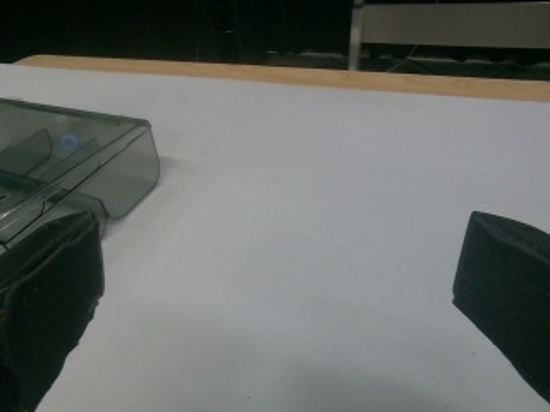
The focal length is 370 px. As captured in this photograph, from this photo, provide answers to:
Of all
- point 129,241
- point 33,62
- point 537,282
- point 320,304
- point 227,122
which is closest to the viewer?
point 537,282

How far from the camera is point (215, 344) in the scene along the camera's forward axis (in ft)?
0.583

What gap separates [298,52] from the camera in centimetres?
216.9

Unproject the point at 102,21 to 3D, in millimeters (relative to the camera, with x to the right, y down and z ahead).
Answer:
(-632, -677, 1305)

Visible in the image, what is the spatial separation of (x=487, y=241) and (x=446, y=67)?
6.704 ft

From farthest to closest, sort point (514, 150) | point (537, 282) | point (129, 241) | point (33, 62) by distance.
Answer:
1. point (33, 62)
2. point (514, 150)
3. point (129, 241)
4. point (537, 282)

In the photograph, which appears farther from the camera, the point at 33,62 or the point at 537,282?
the point at 33,62

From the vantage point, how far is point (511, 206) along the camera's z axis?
245 millimetres

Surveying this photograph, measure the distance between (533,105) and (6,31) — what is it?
1155 mm

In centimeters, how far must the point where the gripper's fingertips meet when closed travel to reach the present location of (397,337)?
10.3

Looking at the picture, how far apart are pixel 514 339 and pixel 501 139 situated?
26.8 cm

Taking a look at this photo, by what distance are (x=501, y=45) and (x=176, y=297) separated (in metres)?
1.645

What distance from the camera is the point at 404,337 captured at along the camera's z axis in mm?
179

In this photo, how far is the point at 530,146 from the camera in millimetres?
294

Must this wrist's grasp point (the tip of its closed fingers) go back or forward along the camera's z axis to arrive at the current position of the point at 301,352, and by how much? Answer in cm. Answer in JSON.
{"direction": "forward", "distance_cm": 6.1}

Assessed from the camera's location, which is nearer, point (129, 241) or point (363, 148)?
point (129, 241)

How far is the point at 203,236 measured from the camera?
234mm

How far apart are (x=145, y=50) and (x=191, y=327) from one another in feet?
4.938

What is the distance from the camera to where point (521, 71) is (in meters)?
1.769

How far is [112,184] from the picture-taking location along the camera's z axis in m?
0.234

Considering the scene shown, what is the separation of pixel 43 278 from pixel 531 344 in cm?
9.1

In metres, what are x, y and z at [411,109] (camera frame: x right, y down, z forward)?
(0.122, -0.088, 0.350)

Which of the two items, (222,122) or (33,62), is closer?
(222,122)

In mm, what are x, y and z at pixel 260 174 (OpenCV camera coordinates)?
(-12, -24, 283)

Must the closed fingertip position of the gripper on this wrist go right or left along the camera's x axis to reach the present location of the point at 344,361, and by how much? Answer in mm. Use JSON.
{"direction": "right", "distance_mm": 33}

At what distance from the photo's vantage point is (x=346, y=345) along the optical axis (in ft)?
0.577

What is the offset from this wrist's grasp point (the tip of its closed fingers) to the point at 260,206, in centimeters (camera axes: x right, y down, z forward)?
(-0.9, -0.8, 14.1)
